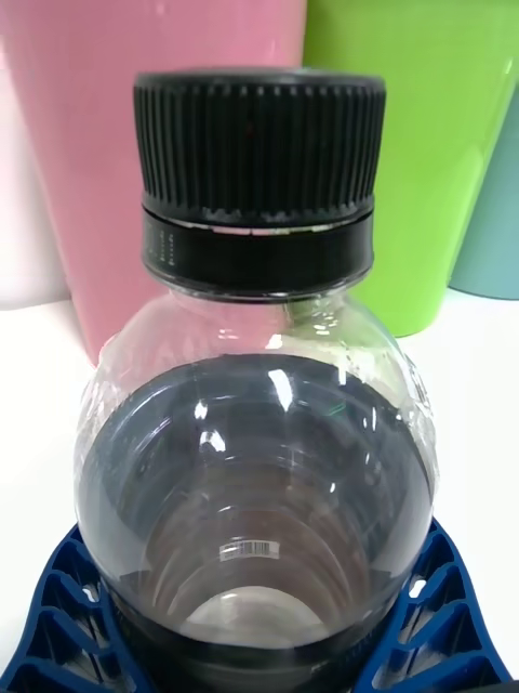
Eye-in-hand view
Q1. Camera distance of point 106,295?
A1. 24.8 cm

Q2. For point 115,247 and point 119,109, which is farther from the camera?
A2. Point 115,247

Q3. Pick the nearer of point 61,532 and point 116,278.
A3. Point 61,532

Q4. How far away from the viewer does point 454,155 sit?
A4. 26.5 cm

